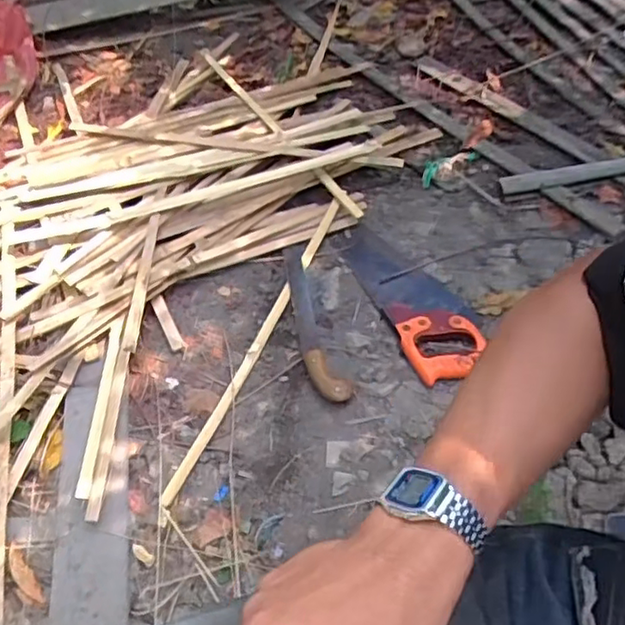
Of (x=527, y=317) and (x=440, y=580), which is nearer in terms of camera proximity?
(x=440, y=580)

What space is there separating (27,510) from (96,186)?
555 mm

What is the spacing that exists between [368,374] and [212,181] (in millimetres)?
447

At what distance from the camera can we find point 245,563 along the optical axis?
78.5 centimetres

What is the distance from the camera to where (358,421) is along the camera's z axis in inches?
35.05

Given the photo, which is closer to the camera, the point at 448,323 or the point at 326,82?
the point at 448,323

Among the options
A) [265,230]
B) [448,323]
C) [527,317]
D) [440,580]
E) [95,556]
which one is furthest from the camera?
[265,230]

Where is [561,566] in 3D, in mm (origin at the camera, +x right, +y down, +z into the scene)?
(177, 182, 462)

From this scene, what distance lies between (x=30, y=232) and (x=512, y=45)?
3.492 feet

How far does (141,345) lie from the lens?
0.964 metres

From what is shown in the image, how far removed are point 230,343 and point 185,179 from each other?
32.1 centimetres

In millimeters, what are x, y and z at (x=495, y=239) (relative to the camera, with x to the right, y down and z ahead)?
(302, -122, 1060)

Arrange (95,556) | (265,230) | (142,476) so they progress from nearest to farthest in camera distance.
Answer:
(95,556)
(142,476)
(265,230)

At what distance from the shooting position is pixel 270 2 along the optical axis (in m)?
1.463

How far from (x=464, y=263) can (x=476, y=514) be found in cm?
73.9

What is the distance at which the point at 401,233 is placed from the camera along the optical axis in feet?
3.525

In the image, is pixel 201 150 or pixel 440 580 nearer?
pixel 440 580

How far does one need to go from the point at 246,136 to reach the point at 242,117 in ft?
0.188

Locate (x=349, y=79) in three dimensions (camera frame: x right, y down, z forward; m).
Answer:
(0.076, -0.491, 1.310)

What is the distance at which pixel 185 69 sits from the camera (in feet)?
4.532

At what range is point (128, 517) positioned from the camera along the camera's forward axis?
0.821 meters

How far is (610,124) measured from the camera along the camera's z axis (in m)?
1.204

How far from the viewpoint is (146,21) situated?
4.776 ft
